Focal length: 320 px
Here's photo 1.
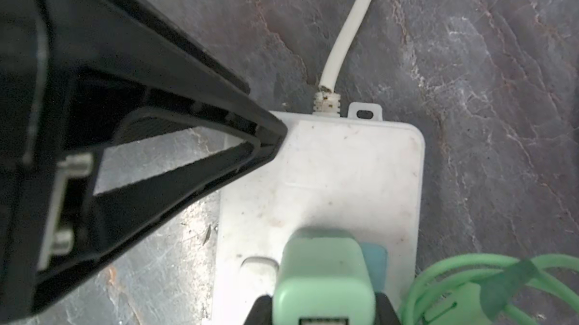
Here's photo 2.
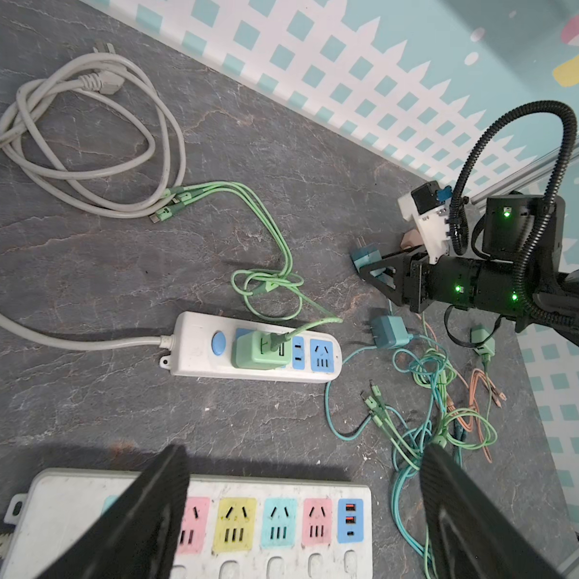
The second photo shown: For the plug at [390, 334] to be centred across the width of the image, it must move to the left.
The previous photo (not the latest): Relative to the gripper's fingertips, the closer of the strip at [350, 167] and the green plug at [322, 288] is the green plug.
